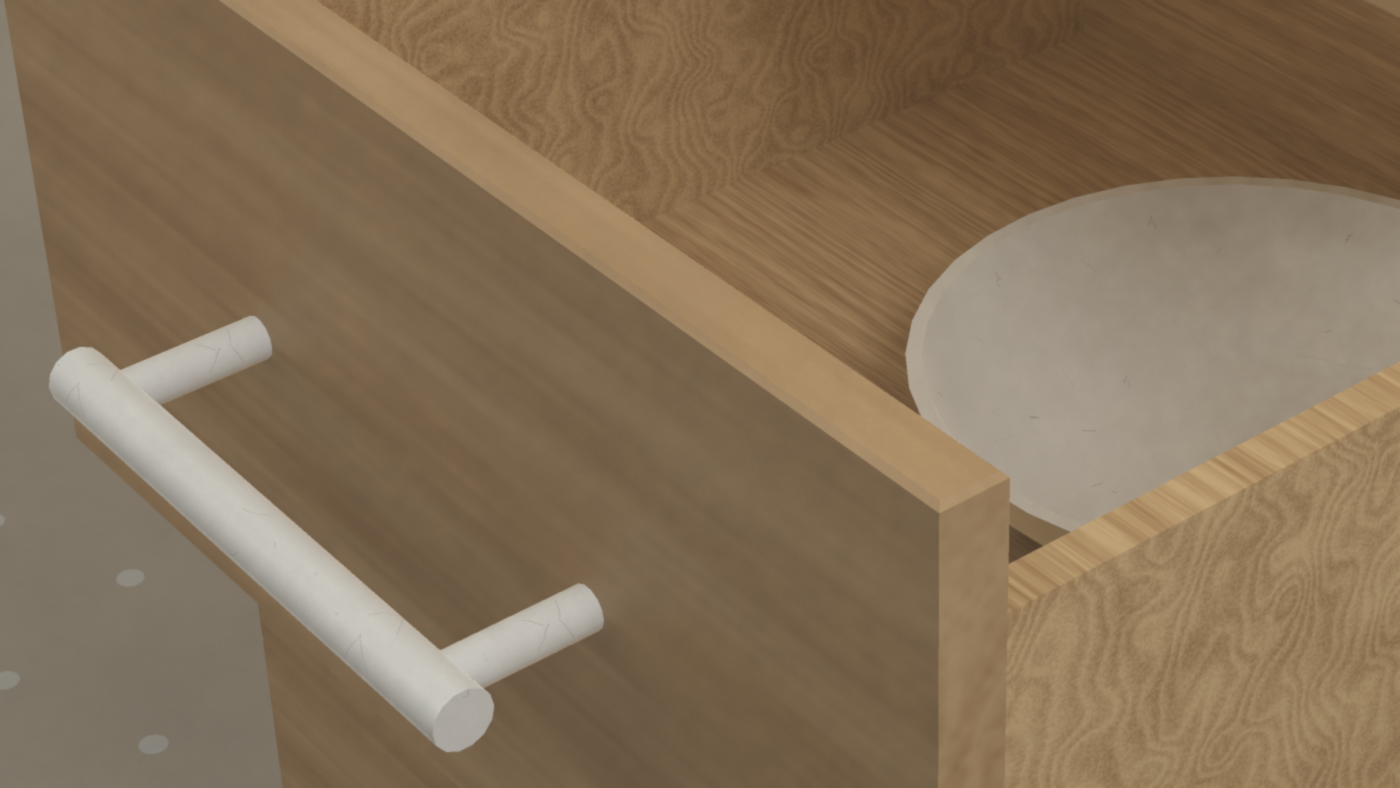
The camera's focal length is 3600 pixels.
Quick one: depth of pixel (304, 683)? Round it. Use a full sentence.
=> The distance from the camera to pixel (304, 683) comes out to 76 centimeters.
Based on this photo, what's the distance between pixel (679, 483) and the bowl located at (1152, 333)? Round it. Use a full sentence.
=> The distance from pixel (679, 483) to the bowl located at (1152, 333) is 22 centimeters.
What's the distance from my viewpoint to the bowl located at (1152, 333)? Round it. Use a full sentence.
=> The z-distance from the camera to the bowl located at (1152, 333) is 71 centimeters.
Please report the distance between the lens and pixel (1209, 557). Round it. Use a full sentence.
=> The distance between the lens and pixel (1209, 557) is 51 centimeters.
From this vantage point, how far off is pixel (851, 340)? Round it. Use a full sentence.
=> The distance between the lens and pixel (851, 340) is 73 centimeters.
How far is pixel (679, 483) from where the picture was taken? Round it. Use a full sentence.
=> Along the camera's viewing axis, pixel (679, 483) is 51 centimeters out.
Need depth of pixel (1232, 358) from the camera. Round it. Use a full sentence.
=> Along the camera's viewing axis, pixel (1232, 358) is 71 centimeters out.
